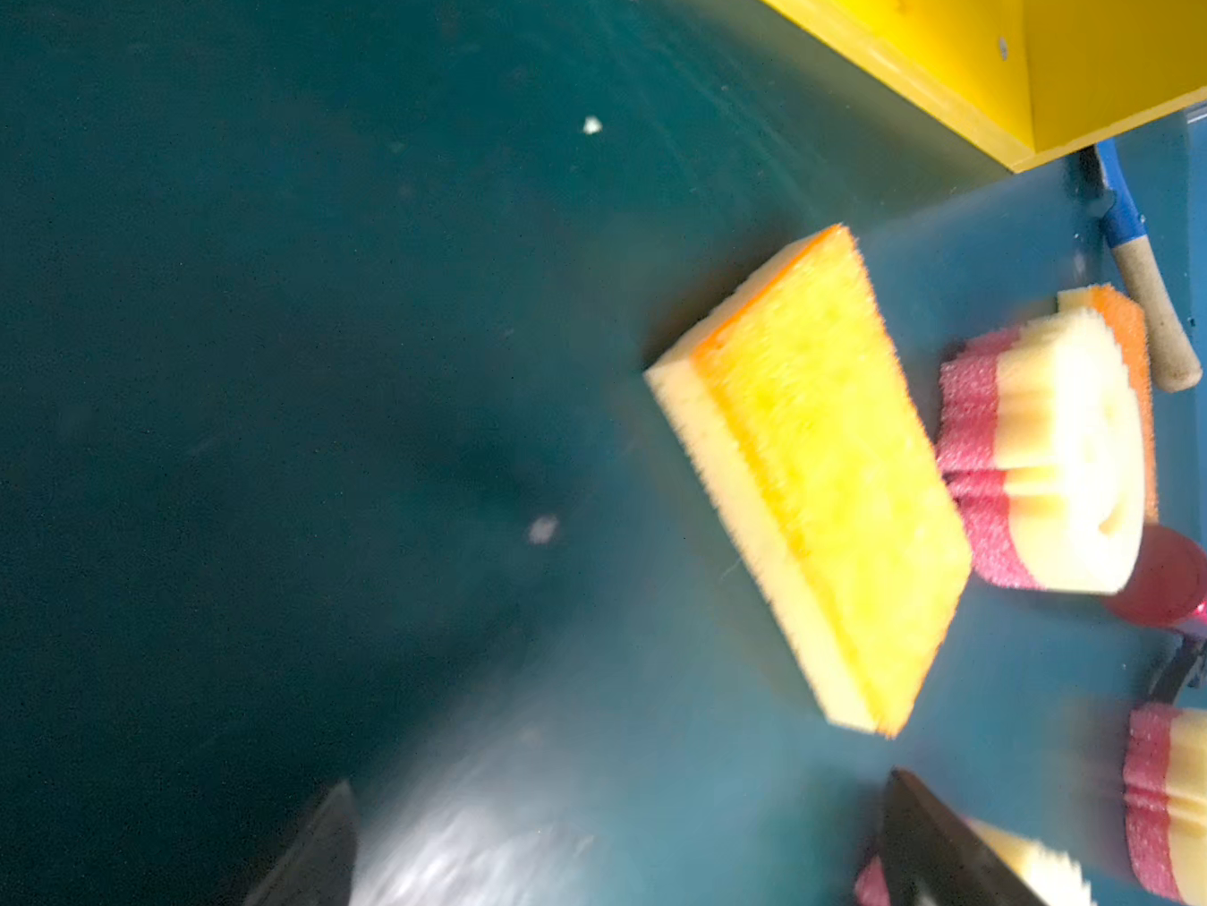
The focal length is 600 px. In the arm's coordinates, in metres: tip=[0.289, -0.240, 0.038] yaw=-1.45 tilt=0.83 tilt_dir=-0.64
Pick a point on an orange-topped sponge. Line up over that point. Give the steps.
Orange-topped sponge: at (780, 388)
Where the gripper would land: (515, 751)
Gap right in the image ~ 0.059 m
Gap up in the image ~ 0.069 m
Image right, in the arm's axes = (cos(yaw), sin(yaw)) = (cos(-1.45), sin(-1.45)) = (0.121, -0.993)
Image up, in the arm's axes = (-sin(yaw), cos(yaw)) = (0.993, 0.121)
Move = gap right * image right + gap up * image up = 0.059 * (0.121, -0.993) + 0.069 * (0.993, 0.121) = (0.076, -0.050) m
New position = tip + move = (0.289, -0.240) + (0.076, -0.050) = (0.365, -0.290) m
Length of the move = sqrt(0.076**2 + (-0.050)**2) = 0.091 m
Already lined up (within 0.02 m)? 0.091 >= 0.02, so no
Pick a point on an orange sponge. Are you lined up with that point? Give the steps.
Orange sponge: at (1132, 314)
Where the gripper would land: (515, 751)
Gap right in the image ~ 0.346 m
Gap up in the image ~ 0.140 m
Image right, in the arm's axes = (cos(yaw), sin(yaw)) = (cos(-1.45), sin(-1.45)) = (0.121, -0.993)
Image up, in the arm's axes = (-sin(yaw), cos(yaw)) = (0.993, 0.121)
Move = gap right * image right + gap up * image up = 0.346 * (0.121, -0.993) + 0.140 * (0.993, 0.121) = (0.181, -0.327) m
New position = tip + move = (0.289, -0.240) + (0.181, -0.327) = (0.470, -0.567) m
Length of the move = sqrt(0.181**2 + (-0.327)**2) = 0.374 m
Lined up (within 0.02 m)? 0.374 >= 0.02, so no
